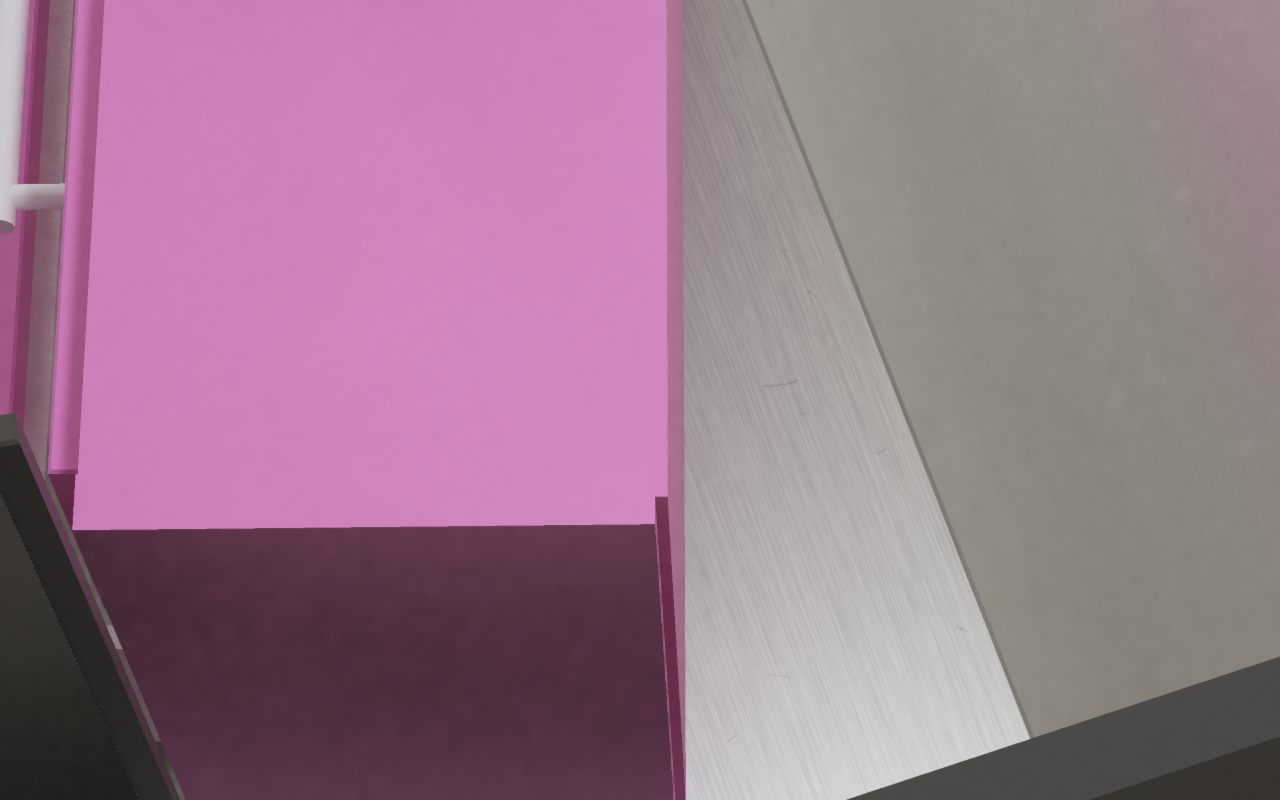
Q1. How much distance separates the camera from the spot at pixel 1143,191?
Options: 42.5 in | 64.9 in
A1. 64.9 in

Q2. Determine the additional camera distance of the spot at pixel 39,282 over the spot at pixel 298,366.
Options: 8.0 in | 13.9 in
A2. 8.0 in

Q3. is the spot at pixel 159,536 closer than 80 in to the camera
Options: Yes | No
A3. Yes

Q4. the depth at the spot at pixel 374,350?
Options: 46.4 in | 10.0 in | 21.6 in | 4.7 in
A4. 46.4 in

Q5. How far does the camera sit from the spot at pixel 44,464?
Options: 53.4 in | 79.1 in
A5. 53.4 in

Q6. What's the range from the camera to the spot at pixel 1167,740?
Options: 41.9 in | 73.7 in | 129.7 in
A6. 41.9 in

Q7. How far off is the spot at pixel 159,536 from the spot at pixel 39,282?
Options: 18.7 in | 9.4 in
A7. 9.4 in

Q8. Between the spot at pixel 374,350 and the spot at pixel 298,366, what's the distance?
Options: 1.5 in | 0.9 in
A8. 0.9 in

